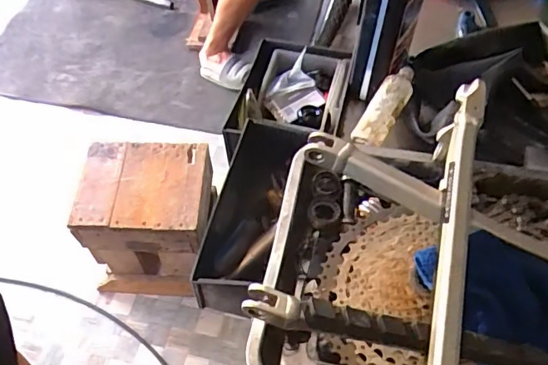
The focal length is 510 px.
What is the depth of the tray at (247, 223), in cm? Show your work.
Endpoints: (275, 122), (215, 310)
Physical size ≈ 32.7 cm
Size in pixels = √((275 - 215)² + (310 - 122)²) = 197 px
Depth = focal length × physical size / size in pixels = 510 × 32.7 / 197 = 84.7 cm
